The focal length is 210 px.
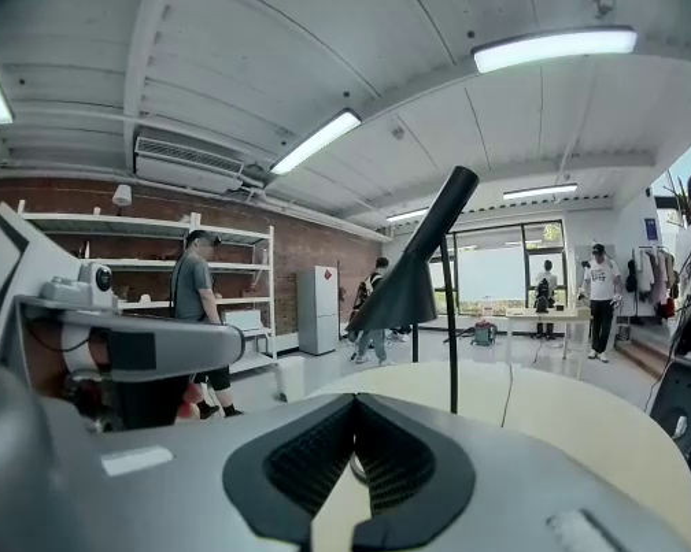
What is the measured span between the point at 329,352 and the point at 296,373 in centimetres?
141.5

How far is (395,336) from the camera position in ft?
12.150

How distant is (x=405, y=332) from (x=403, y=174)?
8.784 ft

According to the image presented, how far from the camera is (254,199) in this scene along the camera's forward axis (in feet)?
8.728

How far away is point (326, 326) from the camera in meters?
2.976

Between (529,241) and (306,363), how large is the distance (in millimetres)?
4582

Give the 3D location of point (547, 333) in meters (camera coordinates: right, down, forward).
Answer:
(3.578, 0.952, 2.645)

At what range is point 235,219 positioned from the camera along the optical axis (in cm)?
266.1

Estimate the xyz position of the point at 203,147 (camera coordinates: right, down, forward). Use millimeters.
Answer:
(-1481, -1364, 1785)

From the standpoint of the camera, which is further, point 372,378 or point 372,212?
point 372,212

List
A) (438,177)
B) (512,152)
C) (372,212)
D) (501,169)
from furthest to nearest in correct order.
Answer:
(372,212) → (438,177) → (501,169) → (512,152)

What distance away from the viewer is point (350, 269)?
13.888ft

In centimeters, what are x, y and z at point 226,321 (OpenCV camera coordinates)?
(-127.9, 46.7, 204.1)

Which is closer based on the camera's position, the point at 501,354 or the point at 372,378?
the point at 372,378

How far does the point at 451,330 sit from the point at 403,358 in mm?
2677

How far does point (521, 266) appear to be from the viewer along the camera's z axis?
332.1cm

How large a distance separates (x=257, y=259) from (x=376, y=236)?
8.792ft

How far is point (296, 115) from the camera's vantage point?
164.2cm

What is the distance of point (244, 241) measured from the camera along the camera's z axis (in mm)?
2574

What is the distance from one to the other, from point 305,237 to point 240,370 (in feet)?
7.508

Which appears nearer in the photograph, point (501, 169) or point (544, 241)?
point (501, 169)

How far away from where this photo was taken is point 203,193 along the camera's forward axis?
2.272 metres

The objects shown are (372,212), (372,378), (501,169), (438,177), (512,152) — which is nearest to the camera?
(372,378)
